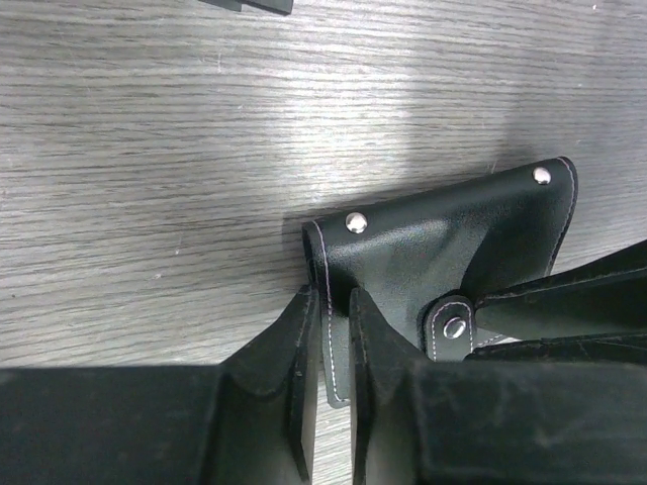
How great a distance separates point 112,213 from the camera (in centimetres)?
11.6

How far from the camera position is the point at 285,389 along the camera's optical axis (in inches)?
2.67

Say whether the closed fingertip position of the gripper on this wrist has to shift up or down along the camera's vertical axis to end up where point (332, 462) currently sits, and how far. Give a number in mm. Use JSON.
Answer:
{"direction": "down", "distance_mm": 85}

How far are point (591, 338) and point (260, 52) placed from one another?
12.5 centimetres

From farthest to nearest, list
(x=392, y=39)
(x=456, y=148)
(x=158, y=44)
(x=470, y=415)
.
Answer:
(x=456, y=148) → (x=392, y=39) → (x=158, y=44) → (x=470, y=415)

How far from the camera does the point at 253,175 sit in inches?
4.96

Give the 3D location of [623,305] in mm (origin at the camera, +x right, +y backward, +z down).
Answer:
(101, -142, 21)

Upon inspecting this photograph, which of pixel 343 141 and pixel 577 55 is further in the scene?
pixel 577 55

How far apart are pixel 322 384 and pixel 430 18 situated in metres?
0.134

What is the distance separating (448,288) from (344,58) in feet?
0.294

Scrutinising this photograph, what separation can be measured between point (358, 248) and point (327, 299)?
2.0 cm

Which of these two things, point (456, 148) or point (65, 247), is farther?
point (456, 148)

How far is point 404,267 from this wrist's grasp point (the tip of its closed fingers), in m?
0.028

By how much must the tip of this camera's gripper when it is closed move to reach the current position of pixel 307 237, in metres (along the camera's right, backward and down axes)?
(-0.007, 0.013, -0.020)

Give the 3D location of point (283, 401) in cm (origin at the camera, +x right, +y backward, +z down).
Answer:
(-0.6, -6.3, 2.3)

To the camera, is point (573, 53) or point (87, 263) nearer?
point (87, 263)

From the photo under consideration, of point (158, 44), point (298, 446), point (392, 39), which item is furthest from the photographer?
point (392, 39)

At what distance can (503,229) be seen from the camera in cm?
15.8

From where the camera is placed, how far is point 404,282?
153 millimetres

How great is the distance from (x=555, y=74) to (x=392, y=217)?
8.1cm

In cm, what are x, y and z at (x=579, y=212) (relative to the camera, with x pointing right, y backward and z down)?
(11.7, -19.4, -1.4)

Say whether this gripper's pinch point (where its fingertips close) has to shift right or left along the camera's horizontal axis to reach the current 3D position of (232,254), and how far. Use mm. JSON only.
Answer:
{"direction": "left", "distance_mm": 30}

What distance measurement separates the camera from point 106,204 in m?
0.114

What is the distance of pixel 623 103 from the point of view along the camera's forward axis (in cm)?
17.4

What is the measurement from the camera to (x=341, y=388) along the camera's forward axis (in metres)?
0.166

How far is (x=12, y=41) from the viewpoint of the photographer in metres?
0.093
